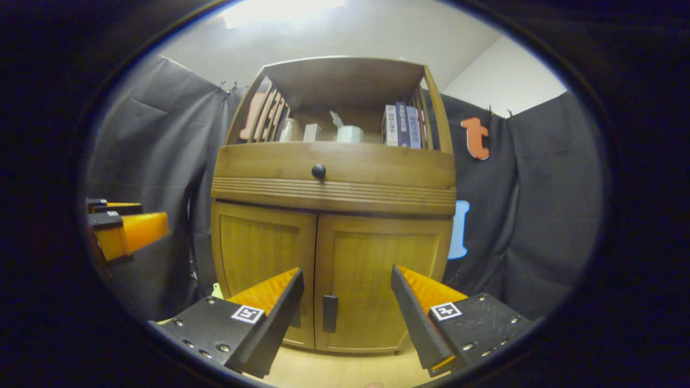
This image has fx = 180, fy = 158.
Input: The dark knob located at (318, 171) vs the surface at (296, 113), which is nearer the lens? Use a full sentence.
Output: Between the dark knob located at (318, 171) and the surface at (296, 113), the lens is nearest to the dark knob located at (318, 171).
Input: The surface at (351, 76) vs the surface at (355, 198), which is nearer the lens? Use a full sentence.
Output: Between the surface at (351, 76) and the surface at (355, 198), the lens is nearest to the surface at (355, 198).
Input: Need depth of the surface at (405, 219) from the camera. Answer in cm. Use a full sentence.
Output: The distance between the lens and the surface at (405, 219) is 28.4 cm.
Input: Let me check the distance from the dark knob located at (318, 171) to the surface at (324, 322). Answer in cm. Reply in plain English.
Output: Straight-line distance, the dark knob located at (318, 171) to the surface at (324, 322): 34.6 cm.
Input: Depth reading at the surface at (324, 322) in cm? Use a full sentence.
Output: Measured from the camera, the surface at (324, 322) is 27.4 cm away.
Input: Compute the depth of the surface at (407, 149) in camera coordinates. Answer in cm. Use a full sentence.
Output: The surface at (407, 149) appears at a camera distance of 30.0 cm.
Input: In this picture, how far from the camera is the surface at (266, 184) in cm? Use a full sentence.
Output: The image puts the surface at (266, 184) at a depth of 29.9 cm.
